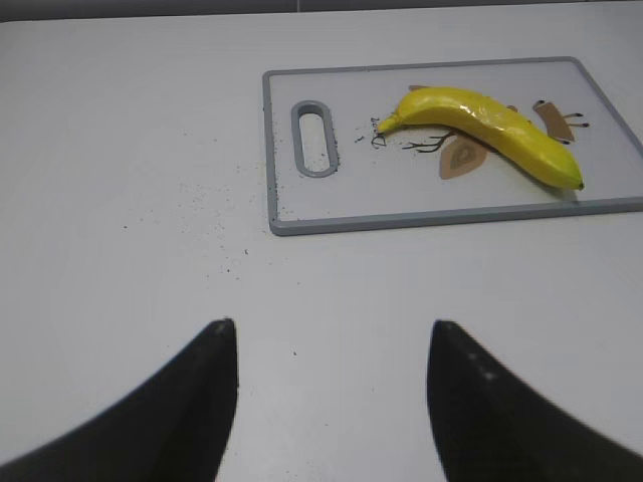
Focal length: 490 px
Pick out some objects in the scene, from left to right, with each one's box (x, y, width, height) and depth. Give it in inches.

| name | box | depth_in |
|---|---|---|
| gray cutting board | [263, 57, 380, 178] | 17.7 |
| yellow banana | [378, 87, 206, 103] | 16.7 |

